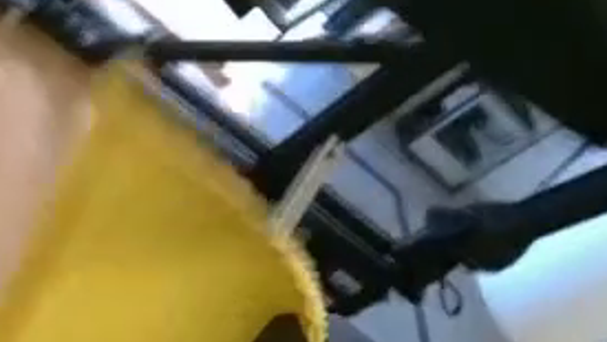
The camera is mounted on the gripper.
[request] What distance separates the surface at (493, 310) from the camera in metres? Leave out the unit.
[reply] 3.17
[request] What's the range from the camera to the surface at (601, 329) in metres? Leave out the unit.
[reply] 3.07
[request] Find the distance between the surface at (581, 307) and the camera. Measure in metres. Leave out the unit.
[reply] 3.04
